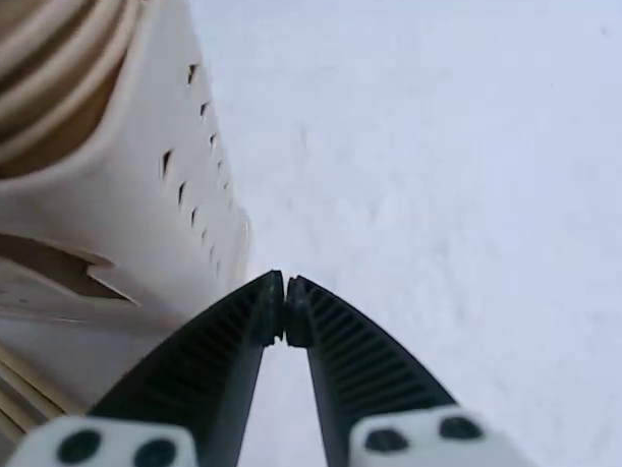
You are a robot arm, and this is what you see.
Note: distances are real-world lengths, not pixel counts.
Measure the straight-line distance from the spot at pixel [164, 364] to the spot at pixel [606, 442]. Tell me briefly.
approx 20.7 cm
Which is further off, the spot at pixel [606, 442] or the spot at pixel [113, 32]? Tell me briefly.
Probably the spot at pixel [606, 442].
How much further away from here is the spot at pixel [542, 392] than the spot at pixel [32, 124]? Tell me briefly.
Estimated 13.9 cm.
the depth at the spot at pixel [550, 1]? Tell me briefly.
Somewhere near 33.0 cm.
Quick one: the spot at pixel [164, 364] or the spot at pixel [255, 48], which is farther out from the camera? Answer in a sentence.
It would be the spot at pixel [255, 48].
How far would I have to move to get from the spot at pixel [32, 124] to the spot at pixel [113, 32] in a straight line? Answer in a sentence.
That's roughly 2.2 cm.
